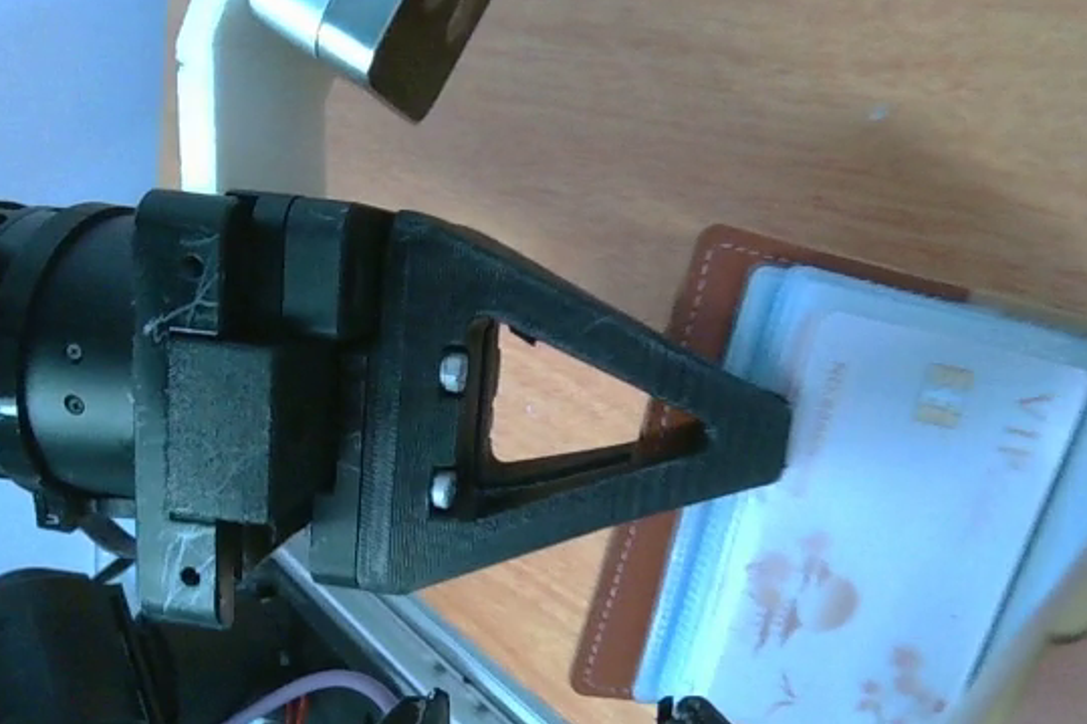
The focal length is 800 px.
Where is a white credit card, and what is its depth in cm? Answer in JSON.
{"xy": [866, 573], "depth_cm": 15.9}
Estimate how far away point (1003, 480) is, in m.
0.151
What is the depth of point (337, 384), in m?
0.131
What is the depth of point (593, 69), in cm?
23.8
